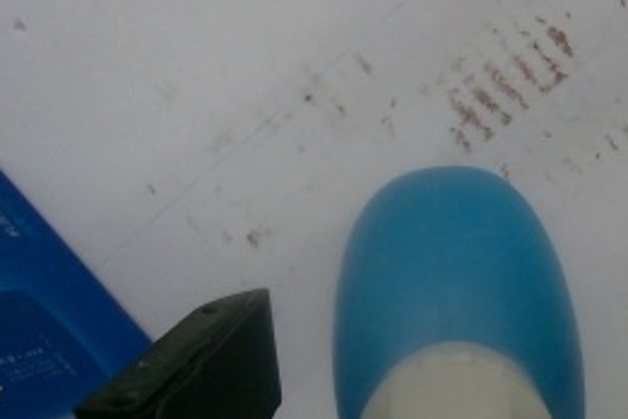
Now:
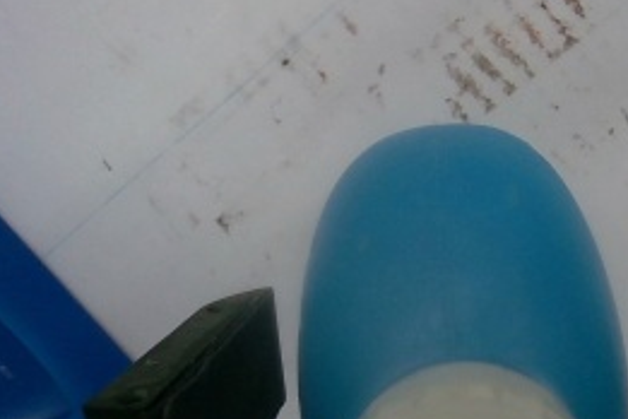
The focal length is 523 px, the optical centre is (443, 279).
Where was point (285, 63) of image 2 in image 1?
[307, 99]
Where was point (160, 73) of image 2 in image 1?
[198, 108]
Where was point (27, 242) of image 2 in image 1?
[81, 256]
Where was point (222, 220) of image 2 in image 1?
[252, 237]
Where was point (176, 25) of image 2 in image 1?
[213, 66]
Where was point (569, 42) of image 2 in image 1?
[558, 77]
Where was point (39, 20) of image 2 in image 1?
[96, 64]
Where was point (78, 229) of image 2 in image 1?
[125, 246]
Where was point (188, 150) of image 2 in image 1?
[223, 175]
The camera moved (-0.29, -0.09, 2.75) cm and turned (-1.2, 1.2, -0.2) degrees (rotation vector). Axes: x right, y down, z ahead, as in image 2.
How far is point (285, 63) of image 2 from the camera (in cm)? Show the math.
Match in image 1: (307, 99)
Lens distortion: small
With the camera's turn undone = (307, 99) rotated by (1.2, -1.2, 0.2) degrees = (295, 85)
Shift in y = 85 - 63 = 22 px
Pixels from centre = 85 - 279 = -194 px
Depth = (focal length × move down - pixels from centre × move ahead) / shift = (523 × (-0.09) - (-194) × 2.75) / 22 = (-47.07 - (-533.5)) / 22 = 486.43 / 22 = 22.1 cm
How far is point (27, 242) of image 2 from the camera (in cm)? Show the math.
Match in image 1: (81, 256)
Lens distortion: small
With the camera's turn undone = (81, 256) rotated by (1.2, -1.2, 0.2) degrees = (64, 243)
Shift in x = 64 - 27 = 37 px
Pixels from centre = 64 - 443 = -379 px
Depth = (focal length × move right - pixels from centre × move ahead) / shift = (523 × (-0.29) - (-379) × 2.75) / 37 = (-151.67 - (-1042.25)) / 37 = 890.58 / 37 = 24.1 cm
